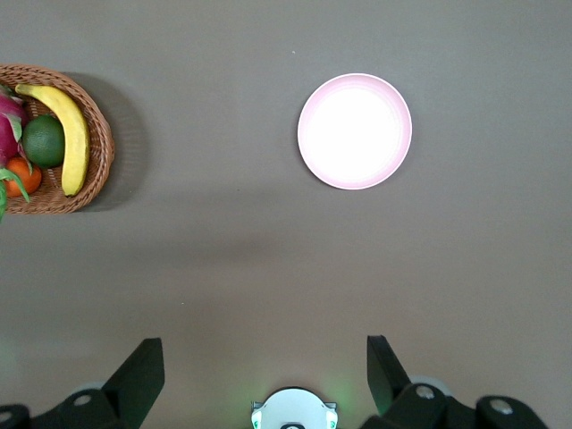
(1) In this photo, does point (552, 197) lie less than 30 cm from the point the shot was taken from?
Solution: Nope
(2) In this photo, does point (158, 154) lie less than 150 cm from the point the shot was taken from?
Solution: Yep
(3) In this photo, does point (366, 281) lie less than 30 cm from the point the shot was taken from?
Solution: Nope
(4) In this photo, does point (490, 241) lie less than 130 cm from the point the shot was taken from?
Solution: Yep
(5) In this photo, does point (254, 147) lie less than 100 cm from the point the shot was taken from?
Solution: Yep
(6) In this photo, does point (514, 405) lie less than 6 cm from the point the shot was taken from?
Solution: Nope
